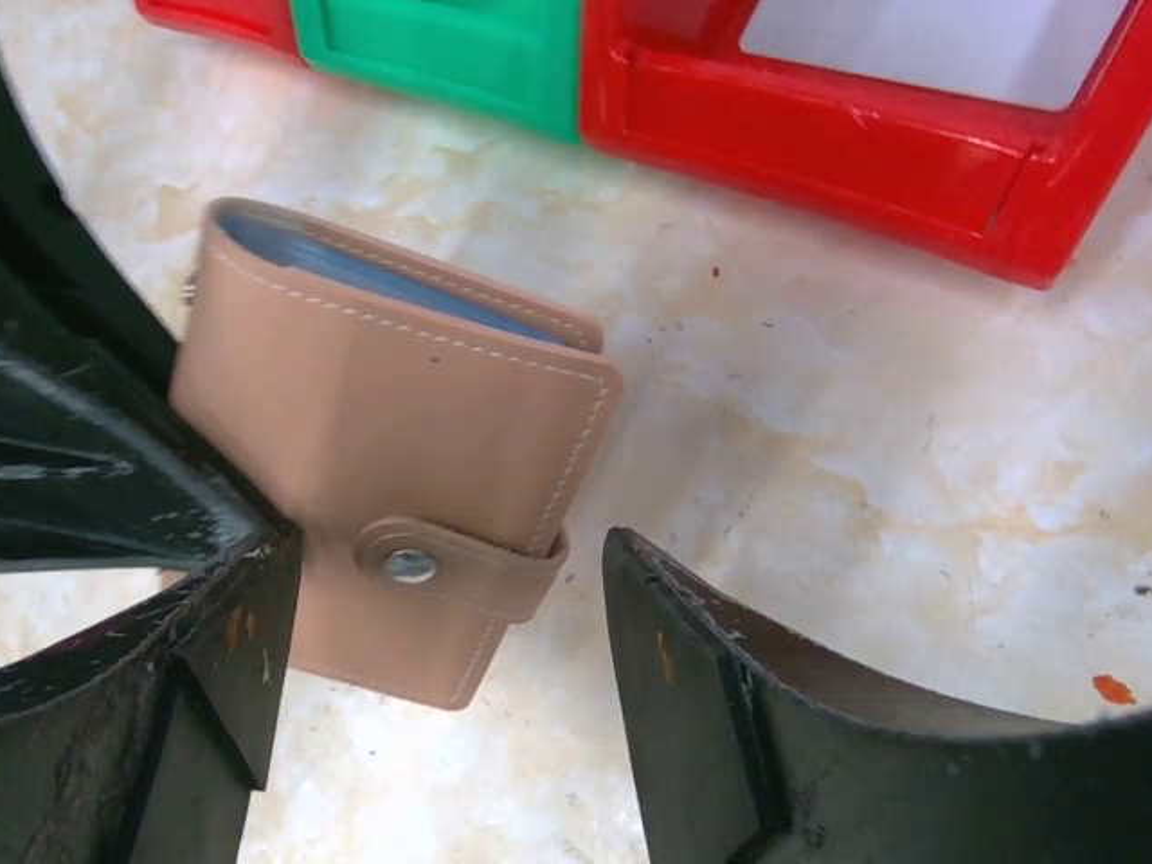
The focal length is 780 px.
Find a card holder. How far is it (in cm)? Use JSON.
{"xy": [404, 391], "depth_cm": 13.1}
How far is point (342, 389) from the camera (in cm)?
13.3
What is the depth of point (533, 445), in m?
0.133
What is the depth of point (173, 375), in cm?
14.7
